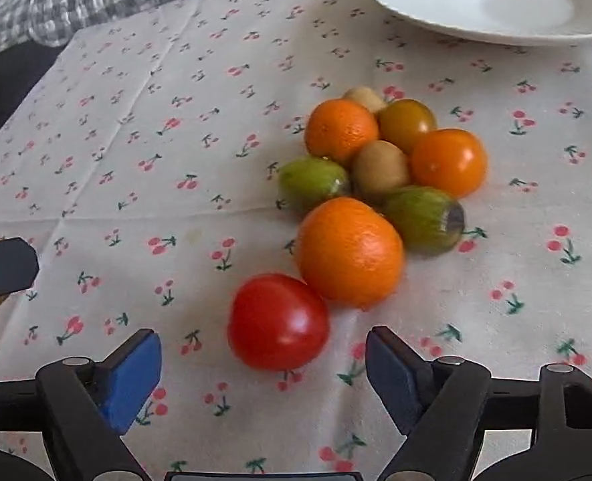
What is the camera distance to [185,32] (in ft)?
1.415

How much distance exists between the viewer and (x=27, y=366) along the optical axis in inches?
9.24

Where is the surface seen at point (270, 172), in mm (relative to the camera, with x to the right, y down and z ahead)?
(-14, -37, 267)

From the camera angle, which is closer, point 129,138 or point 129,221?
point 129,221

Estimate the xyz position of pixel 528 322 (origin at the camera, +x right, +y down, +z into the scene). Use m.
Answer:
(0.087, 0.031, 0.170)

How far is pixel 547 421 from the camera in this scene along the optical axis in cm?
6.9

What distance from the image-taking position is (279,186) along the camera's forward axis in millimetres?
238

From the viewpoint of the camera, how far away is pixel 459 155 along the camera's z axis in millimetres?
200

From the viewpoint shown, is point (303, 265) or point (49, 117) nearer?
point (303, 265)

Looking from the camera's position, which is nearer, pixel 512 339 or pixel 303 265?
pixel 512 339

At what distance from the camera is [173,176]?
29.7 centimetres

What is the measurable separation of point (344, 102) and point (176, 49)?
0.243 m

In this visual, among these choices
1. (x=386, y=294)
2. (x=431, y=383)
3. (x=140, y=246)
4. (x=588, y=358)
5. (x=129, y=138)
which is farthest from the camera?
(x=129, y=138)

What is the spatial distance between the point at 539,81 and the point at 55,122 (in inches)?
15.15

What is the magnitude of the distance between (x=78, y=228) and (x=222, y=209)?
0.333ft

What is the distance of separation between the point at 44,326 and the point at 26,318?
0.019m

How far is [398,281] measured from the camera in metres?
0.200

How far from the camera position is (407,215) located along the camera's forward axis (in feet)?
0.639

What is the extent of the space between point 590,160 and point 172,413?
0.218 meters

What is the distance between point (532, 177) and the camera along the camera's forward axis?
0.209 meters

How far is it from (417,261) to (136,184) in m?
0.187

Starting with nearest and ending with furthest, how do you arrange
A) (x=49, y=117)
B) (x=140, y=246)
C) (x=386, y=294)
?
(x=386, y=294) < (x=140, y=246) < (x=49, y=117)

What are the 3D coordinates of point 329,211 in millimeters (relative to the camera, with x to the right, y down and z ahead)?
(13, -11, 188)
